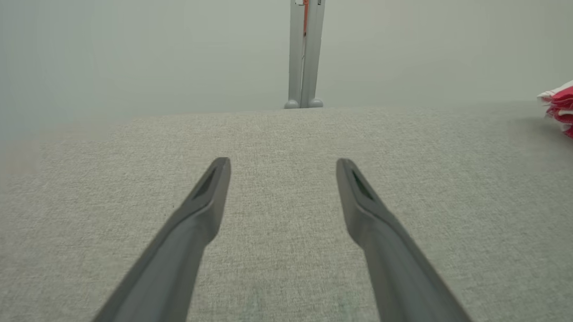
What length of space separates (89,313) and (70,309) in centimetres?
1.3

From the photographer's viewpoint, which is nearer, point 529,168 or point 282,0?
point 529,168

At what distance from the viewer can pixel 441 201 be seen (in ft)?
0.70

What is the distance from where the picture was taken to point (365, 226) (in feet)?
0.26

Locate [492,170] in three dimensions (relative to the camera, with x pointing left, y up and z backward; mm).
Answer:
(-193, -9, -246)

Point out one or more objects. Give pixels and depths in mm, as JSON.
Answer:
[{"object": "grey upright post", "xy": [306, 41], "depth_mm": 601}]

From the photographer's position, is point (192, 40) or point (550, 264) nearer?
point (550, 264)

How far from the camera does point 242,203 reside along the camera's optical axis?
20.5cm

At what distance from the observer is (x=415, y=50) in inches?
25.84

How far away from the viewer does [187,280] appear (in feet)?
0.22

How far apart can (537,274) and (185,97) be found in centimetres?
66.0

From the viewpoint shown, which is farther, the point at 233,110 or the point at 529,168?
the point at 233,110

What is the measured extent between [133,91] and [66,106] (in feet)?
0.56

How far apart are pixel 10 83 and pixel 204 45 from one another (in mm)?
450

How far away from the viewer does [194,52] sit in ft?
1.87

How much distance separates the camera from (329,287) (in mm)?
156

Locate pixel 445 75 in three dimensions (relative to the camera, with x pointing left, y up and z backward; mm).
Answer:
(-440, 237, -717)

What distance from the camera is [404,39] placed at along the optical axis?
63.5cm
